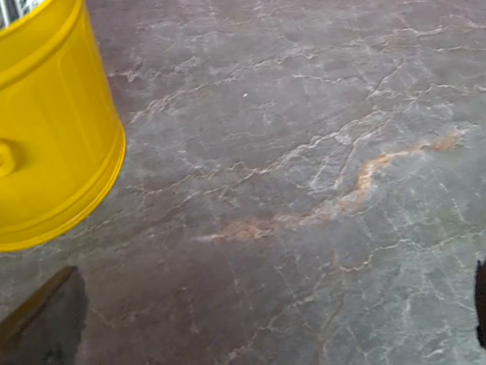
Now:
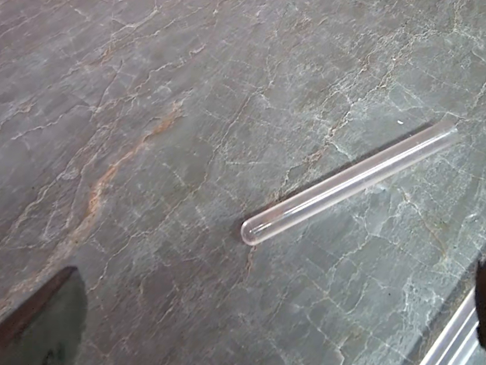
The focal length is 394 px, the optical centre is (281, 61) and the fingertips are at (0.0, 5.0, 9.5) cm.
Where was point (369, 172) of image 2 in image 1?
out of view
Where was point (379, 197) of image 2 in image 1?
out of view
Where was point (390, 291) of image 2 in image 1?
out of view
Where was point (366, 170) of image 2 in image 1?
out of view
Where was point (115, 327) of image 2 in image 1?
[376, 328]
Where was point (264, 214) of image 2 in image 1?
out of view
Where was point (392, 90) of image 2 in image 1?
out of view
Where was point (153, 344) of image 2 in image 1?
out of view
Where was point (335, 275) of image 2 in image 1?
out of view
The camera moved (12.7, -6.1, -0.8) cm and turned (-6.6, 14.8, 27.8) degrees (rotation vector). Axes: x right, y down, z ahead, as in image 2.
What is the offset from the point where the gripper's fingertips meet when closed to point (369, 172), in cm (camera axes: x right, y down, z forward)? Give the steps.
In image 1: out of view, so can't triangulate
Depth ≈ 24.9 cm
Right of the camera ≈ 5.6 cm
Down from the camera ≈ 6.6 cm
Offset = (right, down, depth) − fingertips = (5.6, 6.6, 24.9) − (0.0, 5.0, 9.5) = (5.6, 1.6, 15.4) cm
Would the fingertips close on that exact spot? no
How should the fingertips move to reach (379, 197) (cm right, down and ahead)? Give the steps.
In image 1: out of view, so can't triangulate
Depth ≈ 24.8 cm
Right of the camera ≈ 6.2 cm
Down from the camera ≈ 8.0 cm
Offset = (right, down, depth) − fingertips = (6.2, 8.0, 24.8) − (0.0, 5.0, 9.5) = (6.2, 3.0, 15.3) cm
Would the fingertips close on that exact spot? no
